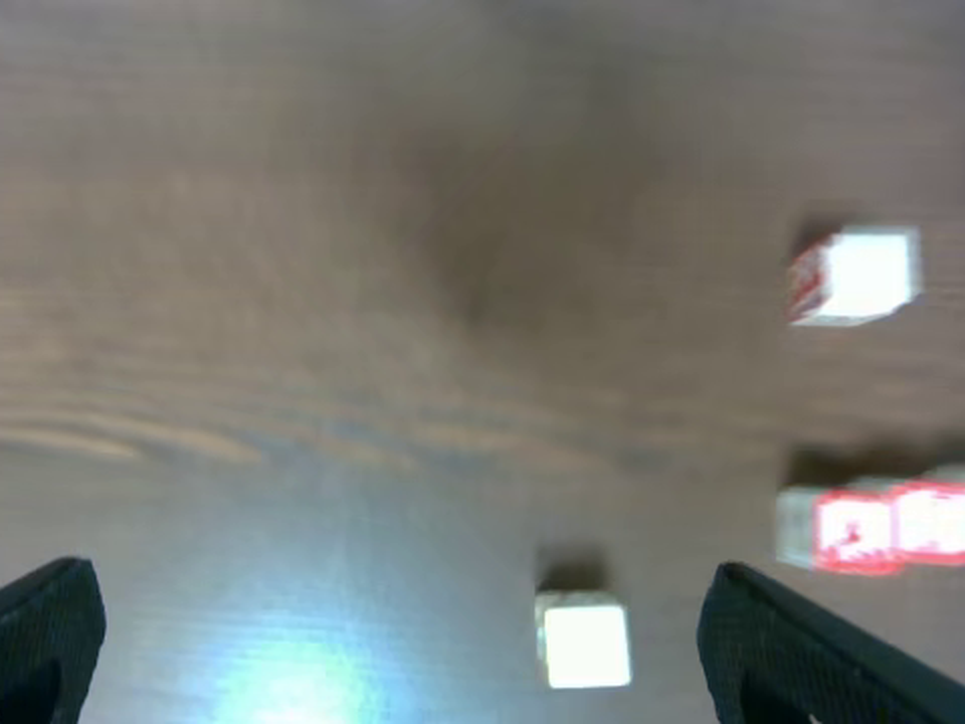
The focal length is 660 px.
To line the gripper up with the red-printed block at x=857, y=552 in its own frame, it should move 18.4 centimetres right and 10.9 centimetres down.
